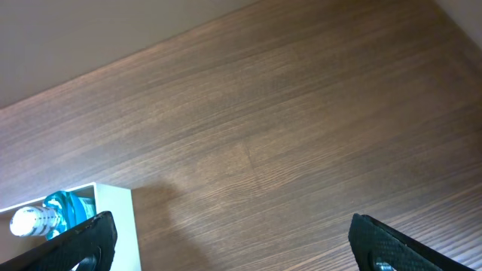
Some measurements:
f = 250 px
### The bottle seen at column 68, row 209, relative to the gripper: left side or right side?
left

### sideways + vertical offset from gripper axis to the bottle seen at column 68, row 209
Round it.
22cm left and 15cm down

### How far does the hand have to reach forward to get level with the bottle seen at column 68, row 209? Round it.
17cm

